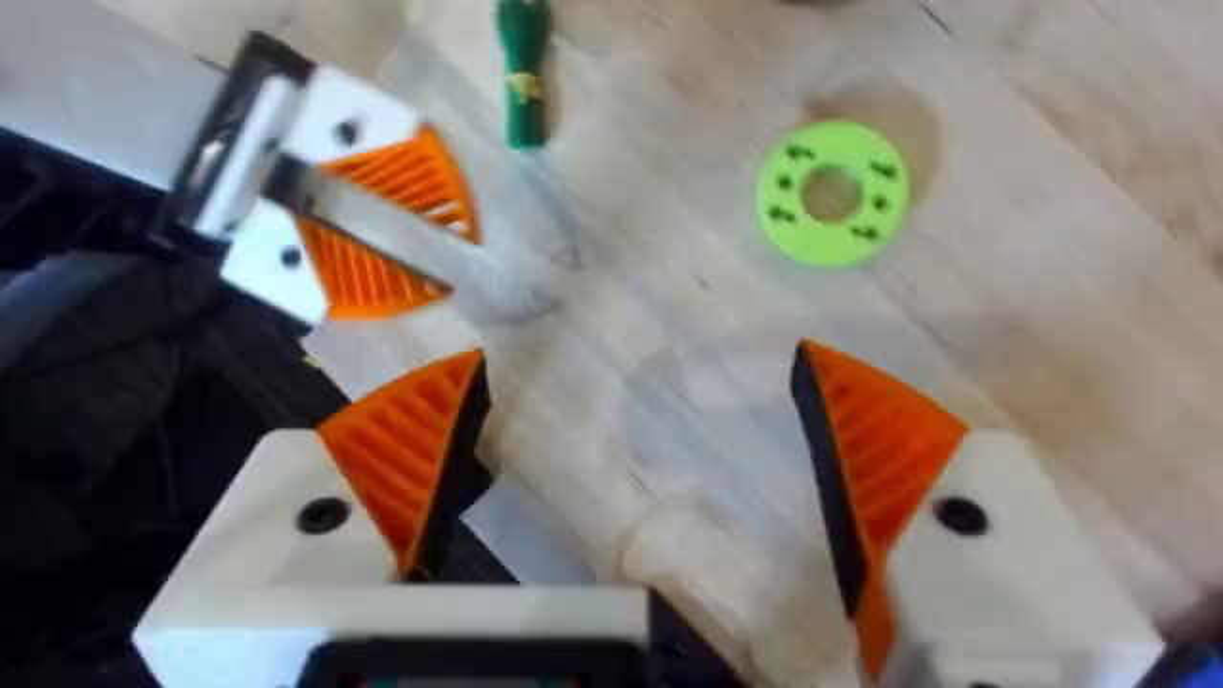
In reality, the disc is 8.8 centimeters wide.
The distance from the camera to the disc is 43.9 centimeters.
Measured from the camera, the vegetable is 45.3 centimeters away.
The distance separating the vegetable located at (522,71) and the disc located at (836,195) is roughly 21.6 centimeters.
